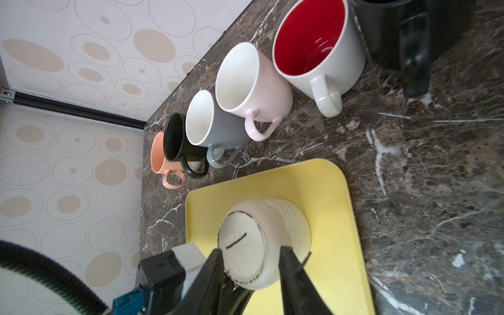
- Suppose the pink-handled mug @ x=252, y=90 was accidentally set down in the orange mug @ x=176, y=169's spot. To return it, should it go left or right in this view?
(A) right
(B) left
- A
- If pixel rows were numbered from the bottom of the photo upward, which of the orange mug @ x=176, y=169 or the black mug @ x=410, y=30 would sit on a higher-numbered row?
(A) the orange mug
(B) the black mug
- B
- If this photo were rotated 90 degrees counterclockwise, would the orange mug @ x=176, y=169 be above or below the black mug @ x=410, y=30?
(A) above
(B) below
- B
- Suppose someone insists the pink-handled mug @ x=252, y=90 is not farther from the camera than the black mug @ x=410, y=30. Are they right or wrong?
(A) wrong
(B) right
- A
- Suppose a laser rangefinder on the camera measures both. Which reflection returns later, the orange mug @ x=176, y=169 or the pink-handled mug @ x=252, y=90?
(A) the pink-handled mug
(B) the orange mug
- B
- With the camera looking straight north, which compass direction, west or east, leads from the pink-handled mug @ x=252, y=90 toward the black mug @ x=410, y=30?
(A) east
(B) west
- A
